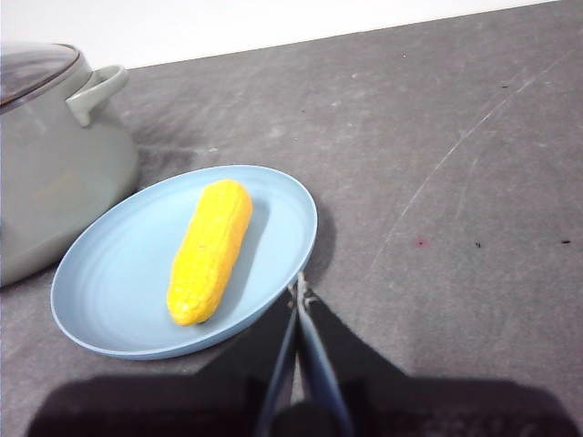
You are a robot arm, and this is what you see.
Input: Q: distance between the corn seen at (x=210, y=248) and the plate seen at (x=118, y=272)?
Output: about 0.095 m
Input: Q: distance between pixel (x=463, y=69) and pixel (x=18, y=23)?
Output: about 0.817 m
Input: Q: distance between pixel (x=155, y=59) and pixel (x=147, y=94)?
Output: about 0.165 m
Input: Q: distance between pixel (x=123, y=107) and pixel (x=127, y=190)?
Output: about 0.310 m
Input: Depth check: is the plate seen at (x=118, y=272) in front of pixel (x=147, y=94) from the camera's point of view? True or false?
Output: true
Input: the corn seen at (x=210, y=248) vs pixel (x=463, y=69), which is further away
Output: pixel (x=463, y=69)
